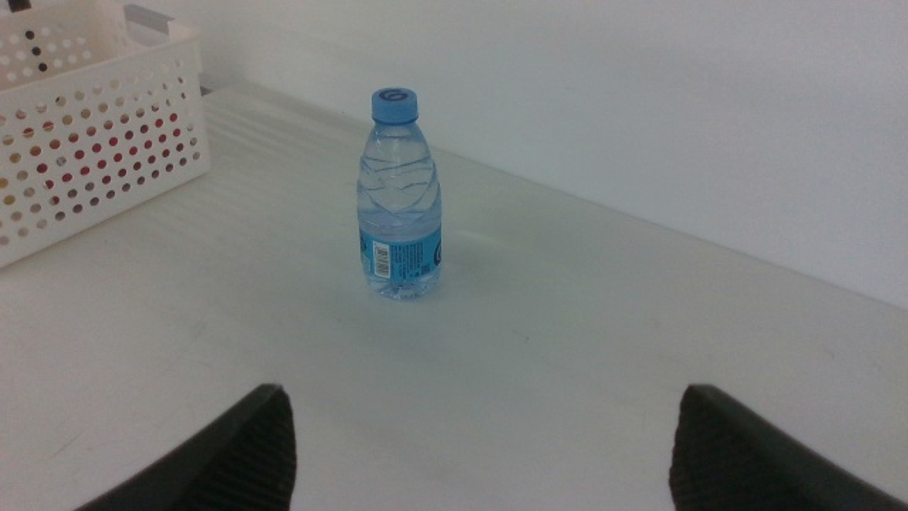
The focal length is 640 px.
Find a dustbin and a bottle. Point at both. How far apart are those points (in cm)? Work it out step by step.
Dustbin: pixel (85, 129), depth ≈ 54.0 cm
Bottle: pixel (399, 200), depth ≈ 45.9 cm
Offset in the image plane ≈ 27.7 cm
Depth offset = 54.0 - 45.9 = 8.1 cm
Total distance = √(offset in the image plane² + depth offset²) = √(27.7² + 8.1²) = 28.9 cm
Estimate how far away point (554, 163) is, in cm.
67.5
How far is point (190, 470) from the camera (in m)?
0.08
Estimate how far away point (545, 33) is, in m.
0.61
